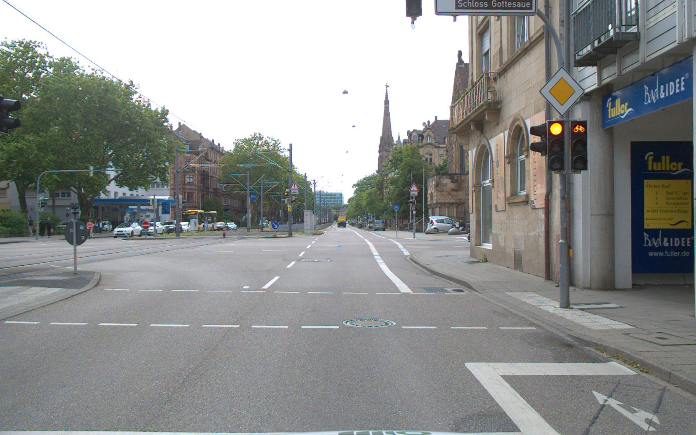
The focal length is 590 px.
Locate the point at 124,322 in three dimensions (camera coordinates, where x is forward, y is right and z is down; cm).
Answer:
(819, -320, 145)

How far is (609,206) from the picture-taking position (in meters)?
12.1

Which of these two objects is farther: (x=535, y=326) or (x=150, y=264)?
(x=150, y=264)

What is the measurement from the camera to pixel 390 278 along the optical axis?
1567 centimetres

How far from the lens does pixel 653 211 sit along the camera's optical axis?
40.6 feet

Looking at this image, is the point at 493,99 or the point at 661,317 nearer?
the point at 661,317

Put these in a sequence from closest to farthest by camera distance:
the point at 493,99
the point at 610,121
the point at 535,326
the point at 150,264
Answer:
the point at 535,326 < the point at 610,121 < the point at 493,99 < the point at 150,264

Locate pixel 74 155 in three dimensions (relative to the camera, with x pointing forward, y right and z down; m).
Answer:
(69.30, -33.06, -6.59)

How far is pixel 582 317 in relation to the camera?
29.3ft

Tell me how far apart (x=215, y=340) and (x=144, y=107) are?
7277 cm

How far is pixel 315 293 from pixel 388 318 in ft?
10.8

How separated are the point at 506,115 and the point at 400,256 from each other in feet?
30.9

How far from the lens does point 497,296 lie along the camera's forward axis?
458 inches

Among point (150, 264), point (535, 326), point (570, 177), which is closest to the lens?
point (535, 326)

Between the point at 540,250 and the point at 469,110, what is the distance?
23.1 ft

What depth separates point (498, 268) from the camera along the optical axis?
1680 cm

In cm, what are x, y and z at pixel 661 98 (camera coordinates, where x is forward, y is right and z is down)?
(998, 524, -187)

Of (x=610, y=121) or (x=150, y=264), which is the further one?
(x=150, y=264)

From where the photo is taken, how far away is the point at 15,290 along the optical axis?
37.4 feet

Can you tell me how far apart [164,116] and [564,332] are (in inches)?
3102

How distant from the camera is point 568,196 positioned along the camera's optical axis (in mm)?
12731

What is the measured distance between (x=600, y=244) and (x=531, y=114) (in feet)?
13.5

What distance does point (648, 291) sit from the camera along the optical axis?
11457mm
